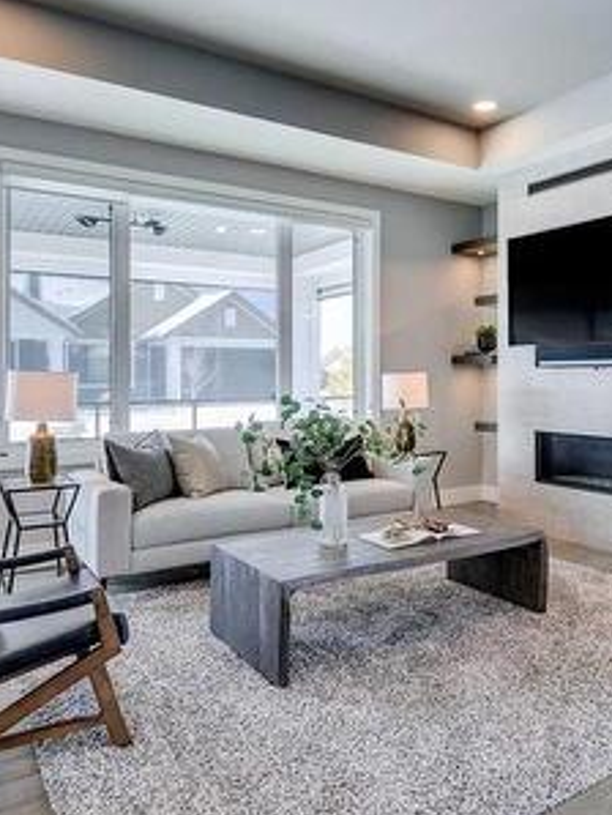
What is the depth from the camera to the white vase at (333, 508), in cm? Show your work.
Edge pixels: (332, 472), (334, 553)
Physical span across the view: about 35.2 cm
Span in the image = sqrt((334 - 332)^2 + (553 - 472)^2) = 81 px
Focal length: about 690 px
Distance from the camera = focal length * physical span / span in the image = 690 * 35.2 / 81 = 299.9 cm
